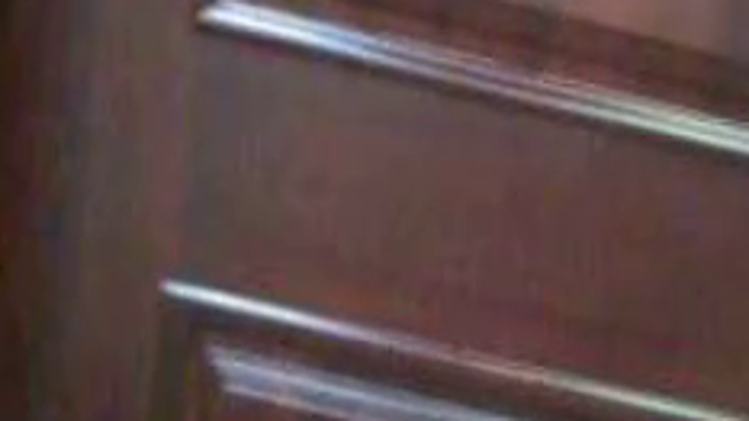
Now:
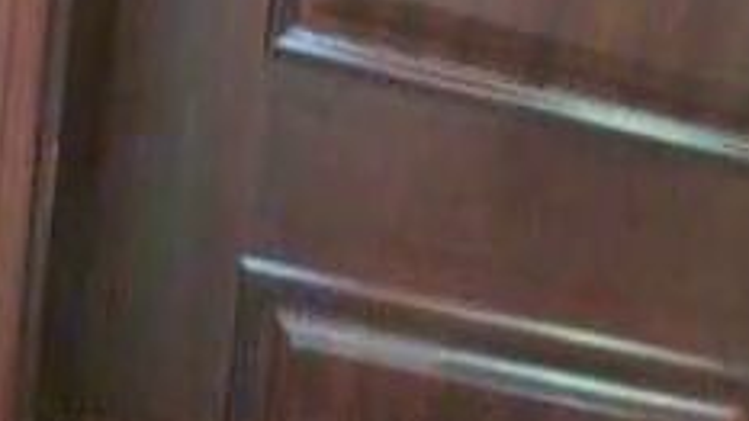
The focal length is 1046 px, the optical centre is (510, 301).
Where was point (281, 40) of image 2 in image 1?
[210, 11]
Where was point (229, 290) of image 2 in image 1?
[148, 320]
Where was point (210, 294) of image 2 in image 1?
[124, 322]
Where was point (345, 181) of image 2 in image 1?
[291, 188]
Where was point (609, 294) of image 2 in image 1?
[621, 333]
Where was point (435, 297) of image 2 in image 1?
[402, 333]
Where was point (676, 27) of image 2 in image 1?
out of view
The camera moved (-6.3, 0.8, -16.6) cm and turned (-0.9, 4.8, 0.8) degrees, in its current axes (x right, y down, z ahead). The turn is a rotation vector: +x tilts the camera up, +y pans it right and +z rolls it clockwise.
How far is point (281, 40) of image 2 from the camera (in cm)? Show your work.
In image 1: (210, 11)
Lens distortion: small, but non-square pixels can throw off triangulation
Depth ≈ 77.4 cm
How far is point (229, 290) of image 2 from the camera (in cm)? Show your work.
In image 1: (148, 320)
Lens distortion: small
Without the rotation = (148, 320) rotated by (0.9, -4.8, -0.8) degrees = (47, 310)
Parallax in x = 47 - 229 = -182 px
Pixels from centre = 47 - 510 = -463 px
Depth = (focal length · move right - pixels from centre · move ahead) / parallax = (1046 · (-6.3) - (-463) · (-16.6)) / (-182) = (-6589.8 - 7685.8) / (-182) = -14275.6 / (-182) = 78.4 cm
